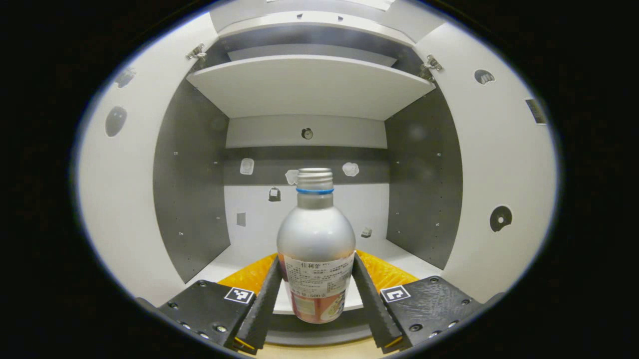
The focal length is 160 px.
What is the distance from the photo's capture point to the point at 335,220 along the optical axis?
0.106m

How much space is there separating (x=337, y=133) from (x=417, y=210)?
0.313m

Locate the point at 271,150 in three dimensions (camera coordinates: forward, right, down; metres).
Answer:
(0.406, -0.125, -0.096)

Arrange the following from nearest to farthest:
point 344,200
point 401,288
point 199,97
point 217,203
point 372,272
1. point 401,288
2. point 372,272
3. point 199,97
4. point 217,203
5. point 344,200

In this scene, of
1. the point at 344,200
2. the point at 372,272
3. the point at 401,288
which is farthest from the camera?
the point at 344,200

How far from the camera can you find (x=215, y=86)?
214 mm

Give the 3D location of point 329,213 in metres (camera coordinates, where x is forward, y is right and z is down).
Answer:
(0.107, 0.008, 0.024)

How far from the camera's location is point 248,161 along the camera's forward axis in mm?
397

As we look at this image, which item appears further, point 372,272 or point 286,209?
point 286,209

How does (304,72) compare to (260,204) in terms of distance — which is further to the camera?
(260,204)

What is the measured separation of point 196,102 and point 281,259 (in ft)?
1.145

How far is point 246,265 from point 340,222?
0.314m

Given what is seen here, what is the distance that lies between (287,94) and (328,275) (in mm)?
371

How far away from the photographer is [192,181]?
0.800ft

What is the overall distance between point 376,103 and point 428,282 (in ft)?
1.363

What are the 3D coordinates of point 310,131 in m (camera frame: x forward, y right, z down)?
(0.421, -0.023, -0.159)

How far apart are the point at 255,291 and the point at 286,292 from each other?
0.159 m

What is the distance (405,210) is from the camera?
0.365 m

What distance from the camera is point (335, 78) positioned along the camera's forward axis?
0.244m

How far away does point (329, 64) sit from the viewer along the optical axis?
199 millimetres

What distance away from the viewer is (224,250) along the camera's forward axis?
347 millimetres

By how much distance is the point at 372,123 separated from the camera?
447mm

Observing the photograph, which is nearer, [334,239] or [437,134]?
[334,239]
